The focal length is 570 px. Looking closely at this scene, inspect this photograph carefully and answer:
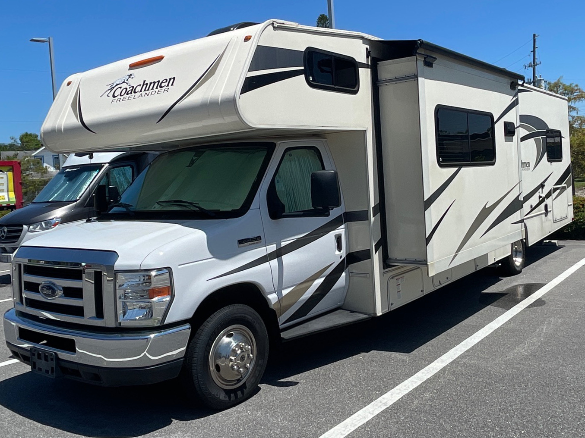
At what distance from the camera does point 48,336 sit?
439 cm

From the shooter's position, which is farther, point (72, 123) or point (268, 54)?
point (72, 123)

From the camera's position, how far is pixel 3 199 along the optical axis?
21.1 metres

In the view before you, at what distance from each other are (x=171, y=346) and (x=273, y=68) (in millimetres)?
2374

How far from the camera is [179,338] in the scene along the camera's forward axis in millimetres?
4199

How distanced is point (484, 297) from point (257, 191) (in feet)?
15.4

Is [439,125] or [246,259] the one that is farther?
[439,125]

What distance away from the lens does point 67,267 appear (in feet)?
14.2

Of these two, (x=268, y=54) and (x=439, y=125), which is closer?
(x=268, y=54)

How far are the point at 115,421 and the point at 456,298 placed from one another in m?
5.37

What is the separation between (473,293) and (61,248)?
6.10m

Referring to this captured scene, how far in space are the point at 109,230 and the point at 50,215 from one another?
6122mm

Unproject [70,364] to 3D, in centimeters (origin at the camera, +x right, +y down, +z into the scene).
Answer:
(-164, 107, 419)

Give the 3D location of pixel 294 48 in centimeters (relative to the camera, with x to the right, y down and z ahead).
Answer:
(2, -148, 493)

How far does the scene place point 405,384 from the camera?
5.02 m

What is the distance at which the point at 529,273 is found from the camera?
9642mm

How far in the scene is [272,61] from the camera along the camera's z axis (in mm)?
4703

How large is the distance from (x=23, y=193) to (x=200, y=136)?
1118 inches

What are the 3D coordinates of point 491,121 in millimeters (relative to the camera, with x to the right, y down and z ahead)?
(2544, -1250, 7255)

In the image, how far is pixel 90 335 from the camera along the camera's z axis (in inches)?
162

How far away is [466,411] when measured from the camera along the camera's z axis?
440 cm
